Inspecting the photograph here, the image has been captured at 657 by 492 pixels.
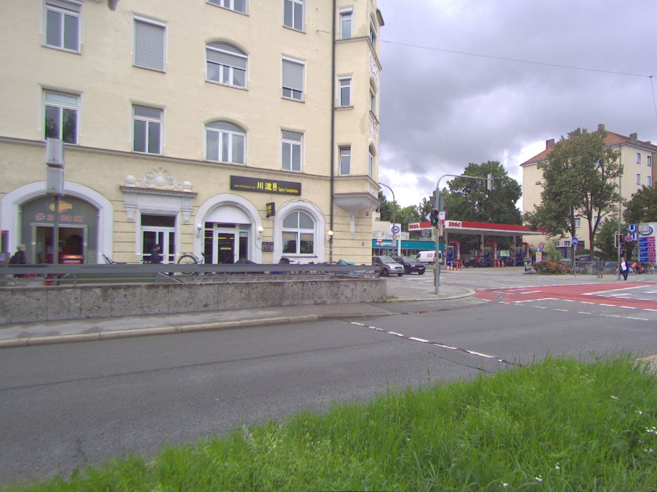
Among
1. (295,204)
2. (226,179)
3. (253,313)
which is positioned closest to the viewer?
(253,313)

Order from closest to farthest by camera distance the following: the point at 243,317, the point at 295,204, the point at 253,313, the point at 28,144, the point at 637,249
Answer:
the point at 243,317 → the point at 253,313 → the point at 28,144 → the point at 295,204 → the point at 637,249

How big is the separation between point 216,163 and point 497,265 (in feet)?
116

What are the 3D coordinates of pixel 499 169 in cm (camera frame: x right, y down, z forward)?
(3123, -1351, 7197)

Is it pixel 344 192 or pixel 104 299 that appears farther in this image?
pixel 344 192

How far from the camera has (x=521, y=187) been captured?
66.1 metres

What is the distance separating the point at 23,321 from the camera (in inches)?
341

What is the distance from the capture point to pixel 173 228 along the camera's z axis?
1812cm

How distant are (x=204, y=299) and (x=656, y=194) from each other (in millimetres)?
50771

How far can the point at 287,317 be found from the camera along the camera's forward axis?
9571 millimetres

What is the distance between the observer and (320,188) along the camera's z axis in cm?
2119

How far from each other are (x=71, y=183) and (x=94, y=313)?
9.18m

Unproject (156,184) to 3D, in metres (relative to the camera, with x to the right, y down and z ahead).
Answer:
(-7.25, -2.51, 17.69)

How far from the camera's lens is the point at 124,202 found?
17.1 metres

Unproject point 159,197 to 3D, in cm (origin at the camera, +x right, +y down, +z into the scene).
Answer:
(-718, -198, 1781)

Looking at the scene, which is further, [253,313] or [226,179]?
[226,179]

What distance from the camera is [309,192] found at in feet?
68.6

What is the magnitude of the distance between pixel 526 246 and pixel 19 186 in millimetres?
58196

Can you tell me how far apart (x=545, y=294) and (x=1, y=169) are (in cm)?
2061

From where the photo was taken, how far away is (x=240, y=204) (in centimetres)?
1936

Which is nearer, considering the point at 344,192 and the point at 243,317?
the point at 243,317

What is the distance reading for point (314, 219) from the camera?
21202mm

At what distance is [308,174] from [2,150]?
472 inches
